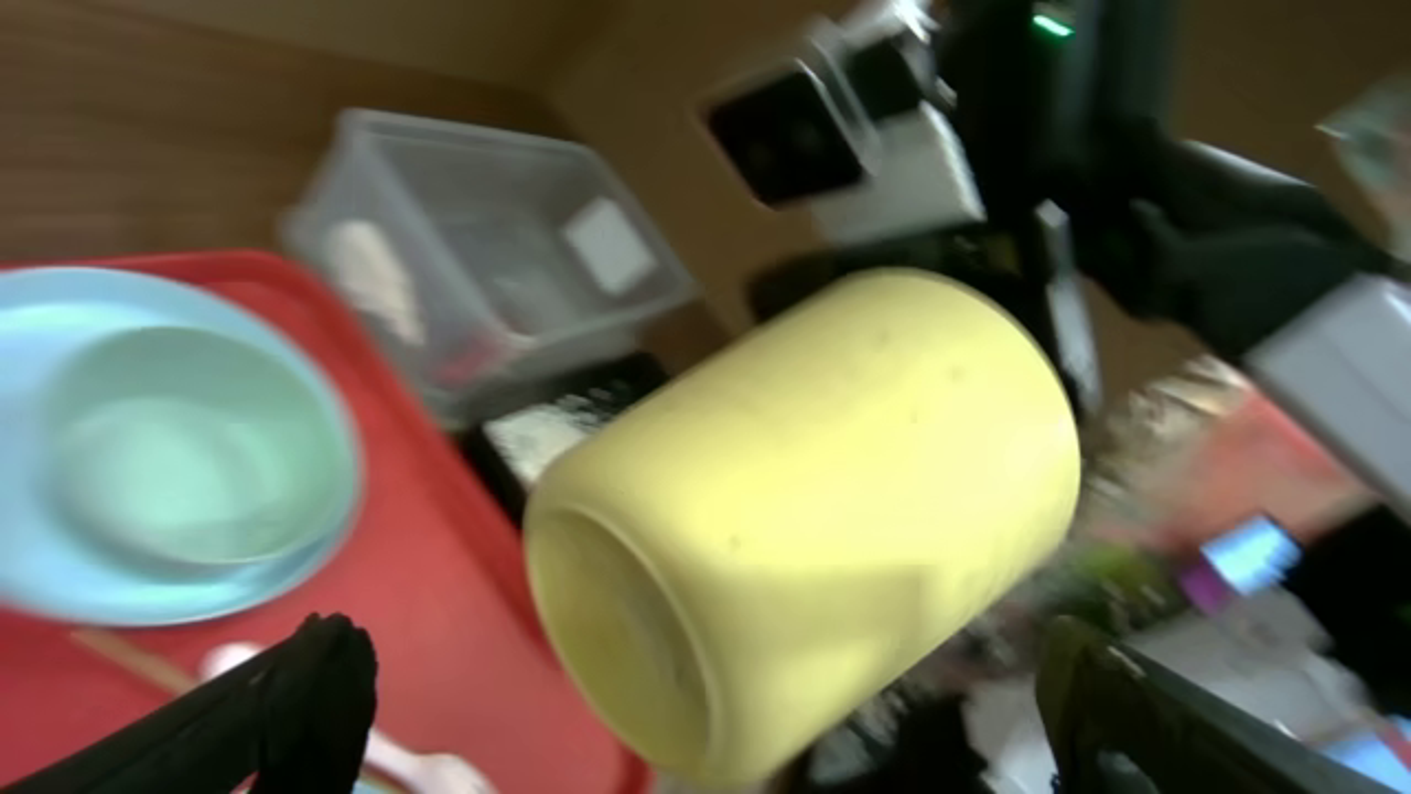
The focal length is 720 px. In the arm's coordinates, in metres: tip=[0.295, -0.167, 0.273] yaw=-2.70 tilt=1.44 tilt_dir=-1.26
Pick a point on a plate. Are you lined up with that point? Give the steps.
Plate: pixel (67, 305)
Going straight down, the gripper lands: below the image
Offset right in the image ≈ -0.154 m
Offset up in the image ≈ 0.232 m
Image right, in the arm's axes = (cos(yaw), sin(yaw)) = (cos(-2.70), sin(-2.70)) = (-0.904, -0.427)
Image up, in the arm's axes = (-sin(yaw), cos(yaw)) = (0.427, -0.904)
Move = offset right × image right + offset up × image up = -0.154 × (-0.904, -0.427) + 0.232 × (0.427, -0.904) = (0.238, -0.144) m
Target = tip + move = (0.295, -0.167) + (0.238, -0.144) = (0.533, -0.311) m
Length of the move = √(0.238² + (-0.144)²) = 0.278 m
Lined up (within 0.02 m)? 0.278 ≥ 0.02, so no
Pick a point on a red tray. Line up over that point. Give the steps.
Red tray: pixel (424, 576)
Going straight down, the gripper lands: below the image
Offset right in the image ≈ 0.058 m
Offset up in the image ≈ 0.207 m
Image right, in the arm's axes = (cos(yaw), sin(yaw)) = (cos(-2.70), sin(-2.70)) = (-0.904, -0.427)
Image up, in the arm's axes = (-sin(yaw), cos(yaw)) = (0.427, -0.904)
Move = offset right × image right + offset up × image up = 0.058 × (-0.904, -0.427) + 0.207 × (0.427, -0.904) = (0.036, -0.212) m
Target = tip + move = (0.295, -0.167) + (0.036, -0.212) = (0.331, -0.379) m
Length of the move = √(0.036² + (-0.212)²) = 0.215 m
Lined up to begin with (within 0.02 m)? 0.215 ≥ 0.02, so no
